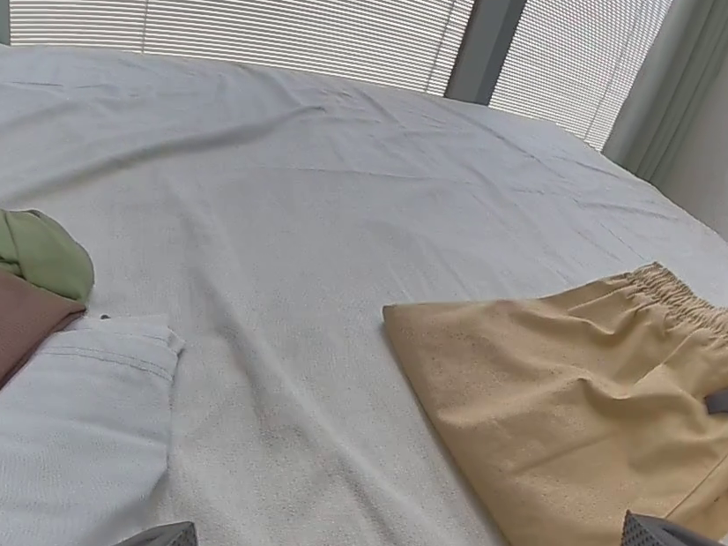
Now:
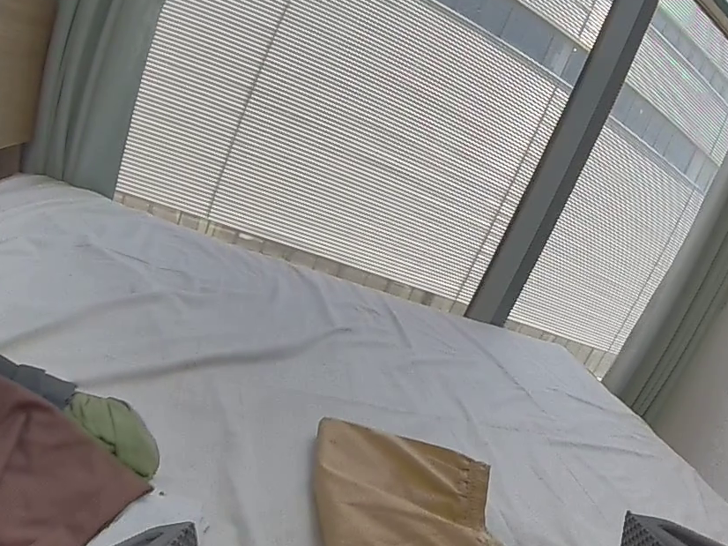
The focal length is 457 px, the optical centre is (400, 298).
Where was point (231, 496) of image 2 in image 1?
[209, 300]
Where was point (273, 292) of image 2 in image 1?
[220, 86]
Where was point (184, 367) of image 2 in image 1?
[118, 167]
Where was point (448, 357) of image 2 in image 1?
[442, 130]
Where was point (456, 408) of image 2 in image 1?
[469, 174]
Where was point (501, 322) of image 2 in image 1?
[487, 101]
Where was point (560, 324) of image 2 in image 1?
[550, 98]
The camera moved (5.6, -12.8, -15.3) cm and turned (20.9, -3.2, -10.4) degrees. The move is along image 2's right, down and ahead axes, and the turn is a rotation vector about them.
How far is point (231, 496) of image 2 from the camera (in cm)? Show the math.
In image 1: (209, 300)
Lens distortion: too large to triangulate
Depth by eye ≈ 48.2 cm
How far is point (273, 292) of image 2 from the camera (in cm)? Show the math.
In image 1: (220, 86)
Lens distortion: too large to triangulate
Depth by eye ≈ 105.9 cm
